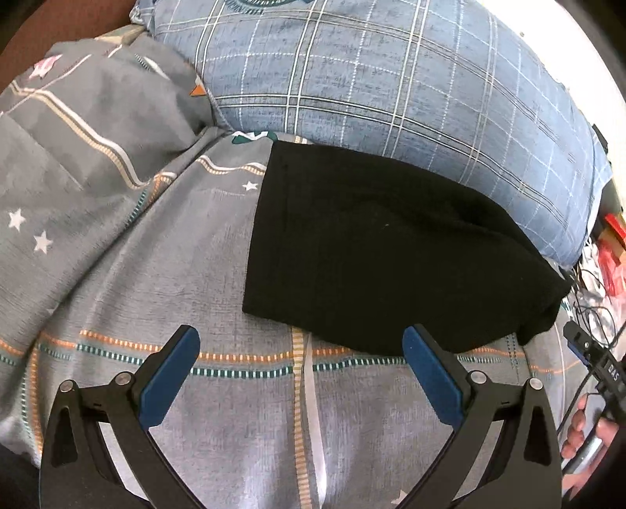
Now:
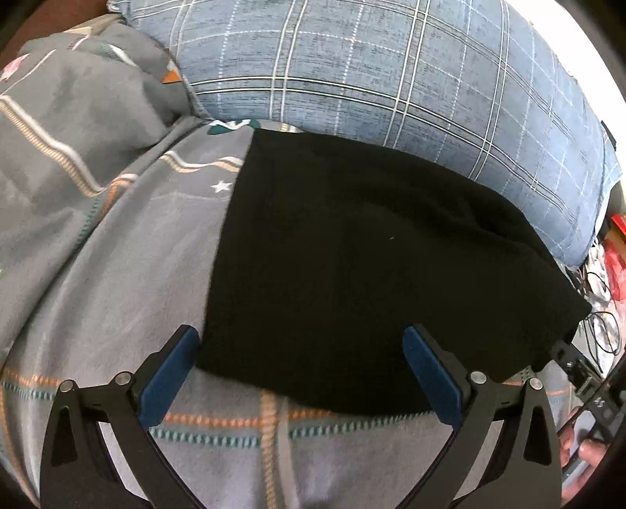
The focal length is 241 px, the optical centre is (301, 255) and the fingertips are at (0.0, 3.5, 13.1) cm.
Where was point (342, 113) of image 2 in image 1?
[346, 128]
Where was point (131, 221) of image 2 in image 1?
[177, 209]
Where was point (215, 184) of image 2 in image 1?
[245, 184]
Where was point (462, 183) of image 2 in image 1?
[454, 188]
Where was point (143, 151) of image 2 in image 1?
[176, 154]
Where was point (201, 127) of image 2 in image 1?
[225, 136]
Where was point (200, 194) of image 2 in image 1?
[234, 191]
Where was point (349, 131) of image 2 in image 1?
[353, 143]
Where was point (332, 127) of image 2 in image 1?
[338, 139]
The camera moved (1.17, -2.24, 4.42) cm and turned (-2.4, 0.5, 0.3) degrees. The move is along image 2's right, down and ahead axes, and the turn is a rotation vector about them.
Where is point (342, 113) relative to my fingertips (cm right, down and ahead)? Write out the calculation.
Same point in image 1: (346, 128)
Lens distortion: too large to triangulate
Estimated depth ≈ 26.6 cm
Right of the camera ≈ 5.2 cm
Down from the camera ≈ -18.0 cm
Offset = (right, down, depth) - fingertips = (5.2, -18.0, 26.6) - (0.0, 3.5, 13.1) = (5.2, -21.5, 13.5) cm
Between the fingers? no
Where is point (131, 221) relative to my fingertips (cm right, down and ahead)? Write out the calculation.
Same point in image 1: (177, 209)
Lens distortion: too large to triangulate
Estimated depth ≈ 14.1 cm
Right of the camera ≈ -12.2 cm
Down from the camera ≈ -2.5 cm
Offset = (right, down, depth) - fingertips = (-12.2, -2.5, 14.1) - (0.0, 3.5, 13.1) = (-12.2, -6.0, 1.0) cm
Between the fingers? no
